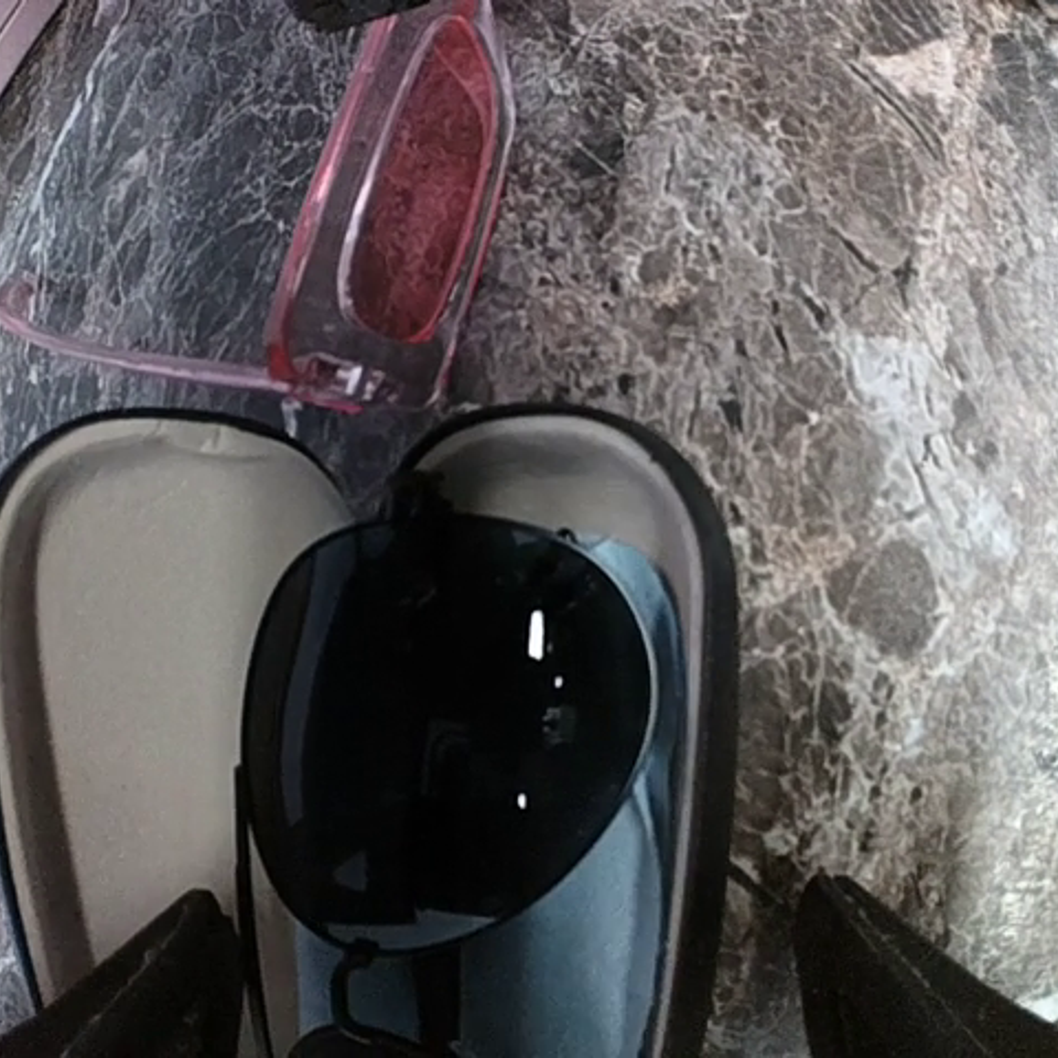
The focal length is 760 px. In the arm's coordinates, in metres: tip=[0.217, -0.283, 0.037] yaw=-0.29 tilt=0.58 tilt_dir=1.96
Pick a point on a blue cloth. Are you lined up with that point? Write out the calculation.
Blue cloth: pixel (558, 981)
Where the gripper would land: (521, 932)
Offset right in the picture ≈ 0.009 m
Offset up in the picture ≈ -0.001 m
Picture right, in the arm's axes = (cos(yaw), sin(yaw)) = (cos(-0.29), sin(-0.29)) = (0.958, -0.286)
Picture up, in the arm's axes = (-sin(yaw), cos(yaw)) = (0.286, 0.958)
Move = offset right × picture right + offset up × picture up = 0.009 × (0.958, -0.286) + (-0.001) × (0.286, 0.958) = (0.008, -0.004) m
Goal = tip + move = (0.217, -0.283) + (0.008, -0.004) = (0.225, -0.287) m
Distance to move = √(0.008² + (-0.004)²) = 0.009 m
Lined up (within 0.02 m)? 0.009 < 0.02, so yes
